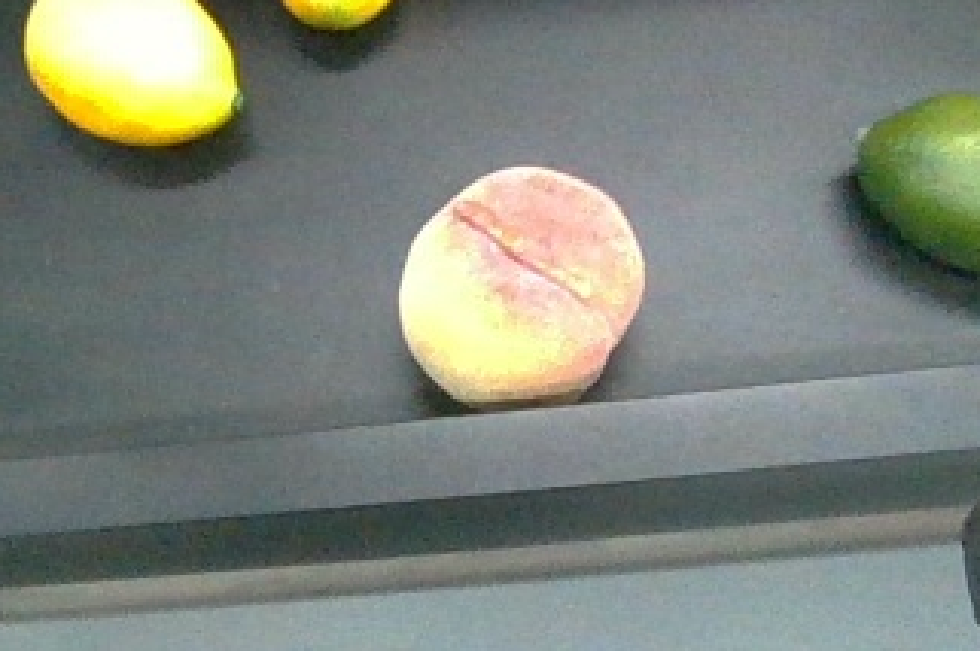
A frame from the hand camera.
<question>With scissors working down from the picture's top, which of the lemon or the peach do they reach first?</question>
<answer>The lemon</answer>
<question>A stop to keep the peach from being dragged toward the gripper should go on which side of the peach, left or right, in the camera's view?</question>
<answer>Left</answer>
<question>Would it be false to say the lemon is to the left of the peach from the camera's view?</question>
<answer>No</answer>
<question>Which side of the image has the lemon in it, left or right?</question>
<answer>Left</answer>
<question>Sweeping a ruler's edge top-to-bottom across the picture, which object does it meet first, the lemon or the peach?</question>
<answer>The lemon</answer>
